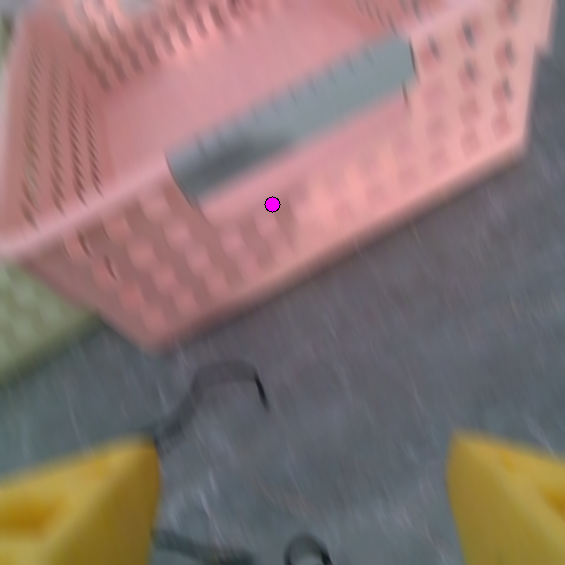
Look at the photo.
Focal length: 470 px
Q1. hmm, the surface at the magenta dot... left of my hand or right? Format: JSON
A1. {"value": "left"}

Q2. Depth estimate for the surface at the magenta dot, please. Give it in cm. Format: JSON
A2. {"value_cm": 17}

